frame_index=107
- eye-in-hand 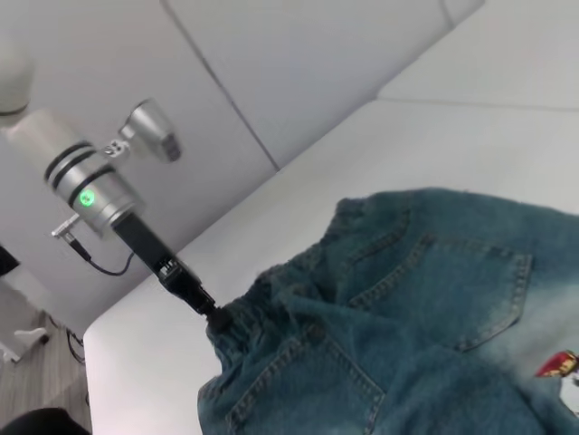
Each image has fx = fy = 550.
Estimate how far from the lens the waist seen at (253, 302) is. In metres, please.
0.541 m or so.

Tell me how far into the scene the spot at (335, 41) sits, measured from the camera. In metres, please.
Depth: 0.860 m.

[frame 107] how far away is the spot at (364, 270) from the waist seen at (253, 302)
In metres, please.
approx 0.117 m

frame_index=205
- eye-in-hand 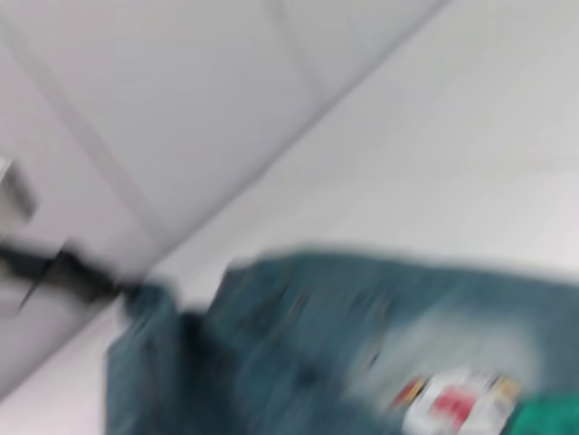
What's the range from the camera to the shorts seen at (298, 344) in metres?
0.463 m from the camera.

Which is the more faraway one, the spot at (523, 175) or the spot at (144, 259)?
The spot at (144, 259) is the farther one.

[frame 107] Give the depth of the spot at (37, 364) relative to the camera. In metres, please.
Roughly 2.685 m from the viewpoint.

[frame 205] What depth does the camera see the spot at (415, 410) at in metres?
Somewhere near 0.340 m.

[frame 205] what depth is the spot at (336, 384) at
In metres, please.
Around 0.401 m.

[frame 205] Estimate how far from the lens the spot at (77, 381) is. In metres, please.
0.698 m, roughly.

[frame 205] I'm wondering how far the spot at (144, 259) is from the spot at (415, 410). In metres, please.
I get 0.637 m.

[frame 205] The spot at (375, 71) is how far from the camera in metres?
1.050 m or so.

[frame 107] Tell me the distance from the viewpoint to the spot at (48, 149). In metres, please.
Around 0.502 m.

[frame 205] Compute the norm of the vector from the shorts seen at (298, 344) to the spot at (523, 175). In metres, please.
approx 0.253 m

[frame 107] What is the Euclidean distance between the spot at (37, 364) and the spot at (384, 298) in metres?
Best guess: 2.663 m.

